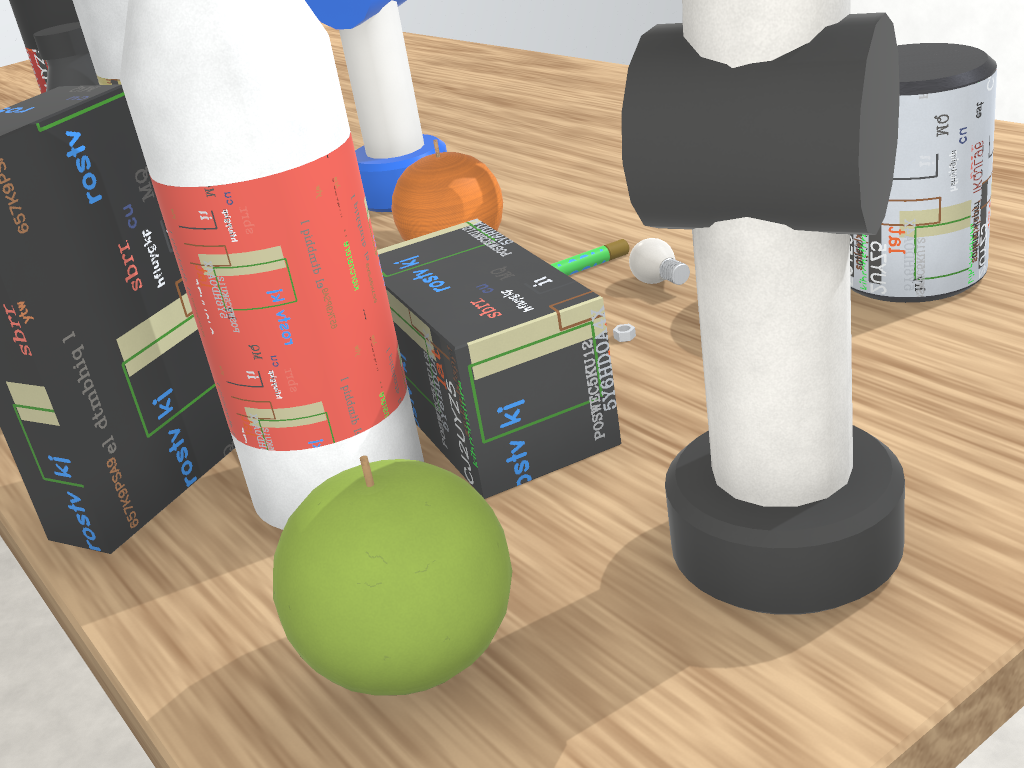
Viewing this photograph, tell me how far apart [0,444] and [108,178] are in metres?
0.19

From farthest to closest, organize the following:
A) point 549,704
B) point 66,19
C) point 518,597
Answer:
point 66,19 > point 518,597 > point 549,704

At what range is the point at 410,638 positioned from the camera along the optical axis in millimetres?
348

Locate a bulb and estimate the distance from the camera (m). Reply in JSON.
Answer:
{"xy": [657, 263], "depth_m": 0.620}

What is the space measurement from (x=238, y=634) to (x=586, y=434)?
0.16 meters

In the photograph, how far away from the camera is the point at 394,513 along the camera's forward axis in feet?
1.16

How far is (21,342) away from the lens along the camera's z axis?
17.29 inches

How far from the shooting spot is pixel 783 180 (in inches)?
12.67

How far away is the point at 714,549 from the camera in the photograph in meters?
0.39

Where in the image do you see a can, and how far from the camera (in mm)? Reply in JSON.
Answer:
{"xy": [935, 180], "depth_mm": 538}

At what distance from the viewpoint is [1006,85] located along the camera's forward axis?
11.003 ft

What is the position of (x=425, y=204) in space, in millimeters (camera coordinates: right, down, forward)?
(-50, -104, 676)

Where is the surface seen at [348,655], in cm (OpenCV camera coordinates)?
(-4.9, 8.2, 35.1)

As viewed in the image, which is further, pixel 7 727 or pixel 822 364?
pixel 7 727

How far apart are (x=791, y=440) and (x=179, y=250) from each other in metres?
0.23

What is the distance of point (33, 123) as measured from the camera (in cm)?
43.1

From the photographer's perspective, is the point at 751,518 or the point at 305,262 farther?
the point at 305,262

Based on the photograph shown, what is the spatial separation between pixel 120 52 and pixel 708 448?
34.7 cm

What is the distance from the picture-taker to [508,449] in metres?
0.47
